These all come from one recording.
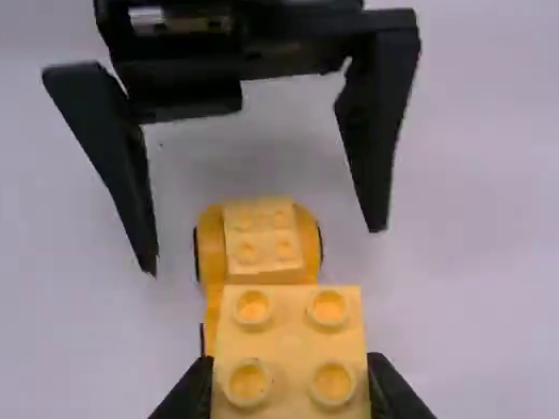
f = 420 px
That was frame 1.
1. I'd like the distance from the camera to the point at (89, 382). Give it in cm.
about 18.0 centimeters
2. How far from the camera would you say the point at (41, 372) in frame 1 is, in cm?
about 17.9 centimeters
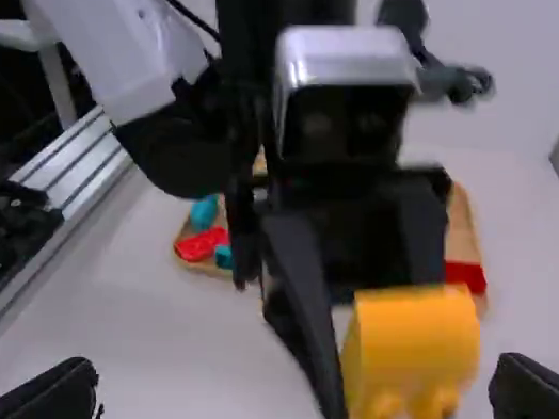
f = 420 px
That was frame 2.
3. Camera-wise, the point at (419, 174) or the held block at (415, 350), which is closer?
the held block at (415, 350)
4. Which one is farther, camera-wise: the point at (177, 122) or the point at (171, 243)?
the point at (171, 243)
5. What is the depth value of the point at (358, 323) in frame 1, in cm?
about 9.1 centimeters
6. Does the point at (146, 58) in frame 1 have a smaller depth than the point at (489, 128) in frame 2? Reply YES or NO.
YES
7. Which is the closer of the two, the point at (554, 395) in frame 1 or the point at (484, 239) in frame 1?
the point at (554, 395) in frame 1
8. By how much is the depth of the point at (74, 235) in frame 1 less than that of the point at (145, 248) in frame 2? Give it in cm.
31.2 centimeters
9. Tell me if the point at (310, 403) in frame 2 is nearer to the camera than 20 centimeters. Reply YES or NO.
NO
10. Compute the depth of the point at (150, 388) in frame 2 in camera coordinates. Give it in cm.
about 38.9 centimeters
